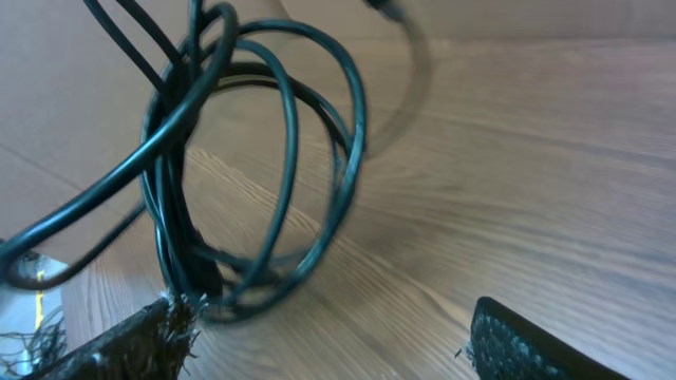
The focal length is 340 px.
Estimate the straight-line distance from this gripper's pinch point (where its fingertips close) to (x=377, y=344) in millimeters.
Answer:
276

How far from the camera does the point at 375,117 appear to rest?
1.790 feet

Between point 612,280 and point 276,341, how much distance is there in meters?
0.336

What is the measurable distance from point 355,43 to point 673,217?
60.0 cm

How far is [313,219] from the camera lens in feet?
1.587

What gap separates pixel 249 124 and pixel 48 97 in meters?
0.377

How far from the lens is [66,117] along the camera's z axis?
67.5 centimetres

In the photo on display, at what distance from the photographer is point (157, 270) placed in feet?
1.980

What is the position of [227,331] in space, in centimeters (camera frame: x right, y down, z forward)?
(-13.9, 18.7, 44.4)

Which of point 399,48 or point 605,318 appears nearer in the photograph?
point 605,318

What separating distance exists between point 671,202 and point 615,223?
4.4 cm

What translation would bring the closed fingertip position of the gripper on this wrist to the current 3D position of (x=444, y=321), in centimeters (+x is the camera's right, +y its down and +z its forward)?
(10.3, 9.1, 22.7)

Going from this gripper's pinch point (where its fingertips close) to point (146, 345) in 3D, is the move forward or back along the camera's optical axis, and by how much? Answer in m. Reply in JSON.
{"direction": "back", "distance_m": 0.025}

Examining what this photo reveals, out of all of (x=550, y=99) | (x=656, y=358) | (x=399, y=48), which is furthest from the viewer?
(x=399, y=48)

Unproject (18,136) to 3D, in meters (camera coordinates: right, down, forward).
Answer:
(-0.594, -0.097, 0.637)

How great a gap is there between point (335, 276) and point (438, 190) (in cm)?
16.1

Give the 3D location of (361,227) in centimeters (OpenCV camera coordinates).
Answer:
(3.4, 5.0, 43.4)

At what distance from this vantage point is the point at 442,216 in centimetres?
38.6

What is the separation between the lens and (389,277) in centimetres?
37.6

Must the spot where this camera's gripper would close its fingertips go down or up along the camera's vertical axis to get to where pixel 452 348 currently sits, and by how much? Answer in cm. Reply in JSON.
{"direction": "down", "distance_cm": 10.9}

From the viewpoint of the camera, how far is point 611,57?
1.301 ft

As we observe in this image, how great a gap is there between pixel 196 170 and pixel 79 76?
0.929 ft

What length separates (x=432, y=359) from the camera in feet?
1.010

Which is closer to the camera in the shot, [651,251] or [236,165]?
[651,251]

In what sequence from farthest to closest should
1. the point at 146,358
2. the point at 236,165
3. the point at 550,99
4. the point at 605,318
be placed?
the point at 236,165 → the point at 550,99 → the point at 605,318 → the point at 146,358

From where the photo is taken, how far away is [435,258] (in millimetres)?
361

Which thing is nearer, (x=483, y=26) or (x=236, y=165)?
(x=483, y=26)
